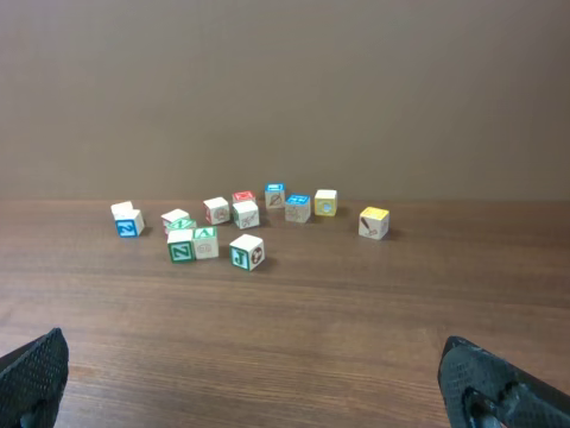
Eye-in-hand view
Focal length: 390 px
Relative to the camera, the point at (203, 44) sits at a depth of 553 millimetres.
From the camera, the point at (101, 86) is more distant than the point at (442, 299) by 195 millimetres.
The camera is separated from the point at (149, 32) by 553 millimetres.
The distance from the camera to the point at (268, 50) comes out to 548 millimetres.
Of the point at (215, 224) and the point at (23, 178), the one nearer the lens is the point at (215, 224).
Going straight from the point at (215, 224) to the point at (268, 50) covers 262 millimetres.
